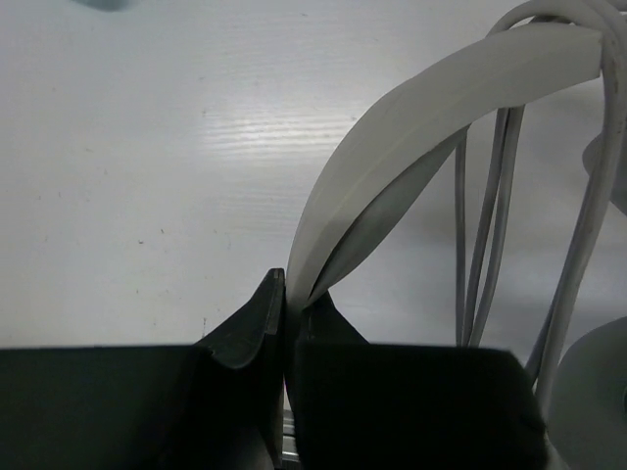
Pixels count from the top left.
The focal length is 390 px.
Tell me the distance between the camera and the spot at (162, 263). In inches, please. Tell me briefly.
Approximately 13.8 inches.
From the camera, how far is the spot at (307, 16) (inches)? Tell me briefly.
10.8 inches or so.
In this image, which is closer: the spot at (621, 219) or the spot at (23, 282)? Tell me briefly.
Should be the spot at (621, 219).
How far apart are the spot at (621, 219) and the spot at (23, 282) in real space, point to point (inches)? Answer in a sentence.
It's about 20.9 inches.
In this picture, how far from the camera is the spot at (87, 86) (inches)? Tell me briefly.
Roughly 12.7 inches from the viewpoint.
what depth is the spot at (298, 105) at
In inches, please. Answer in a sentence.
The camera is 11.5 inches from the spot at (298, 105).
